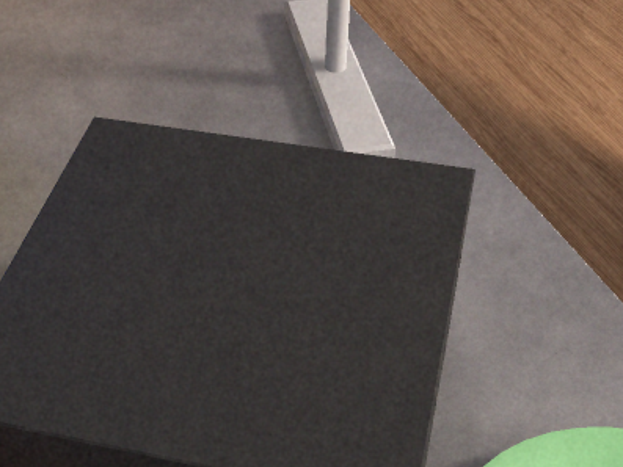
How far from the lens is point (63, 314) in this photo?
41.7cm

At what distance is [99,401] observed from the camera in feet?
1.269

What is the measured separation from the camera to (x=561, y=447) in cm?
48.2

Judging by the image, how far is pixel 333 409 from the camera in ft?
1.274

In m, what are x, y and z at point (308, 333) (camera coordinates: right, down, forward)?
(-0.001, 0.036, 0.414)

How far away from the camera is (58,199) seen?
18.31 inches

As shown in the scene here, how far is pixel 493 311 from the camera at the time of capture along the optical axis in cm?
55.8

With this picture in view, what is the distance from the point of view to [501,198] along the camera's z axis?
620 mm

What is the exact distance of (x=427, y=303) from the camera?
427mm

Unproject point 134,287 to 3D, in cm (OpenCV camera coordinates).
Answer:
(-6.6, 2.0, 42.9)

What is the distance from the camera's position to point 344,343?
41.1 centimetres
